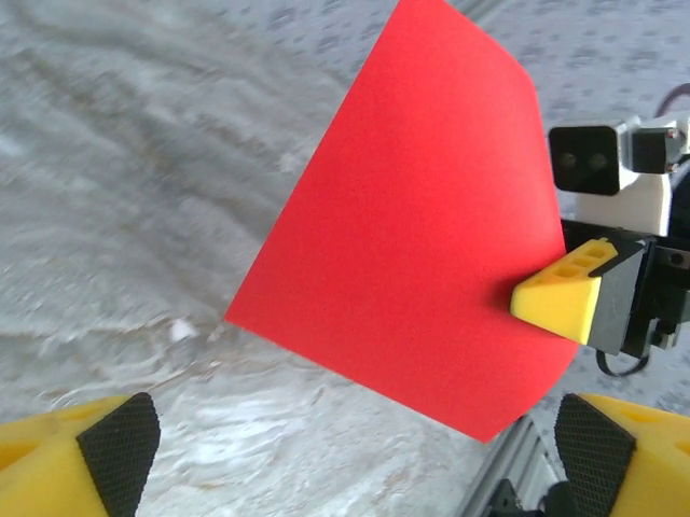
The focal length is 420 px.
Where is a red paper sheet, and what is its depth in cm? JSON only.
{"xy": [421, 210], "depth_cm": 19.4}
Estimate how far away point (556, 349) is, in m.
0.234
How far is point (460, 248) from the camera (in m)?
0.204
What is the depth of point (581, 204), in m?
0.260
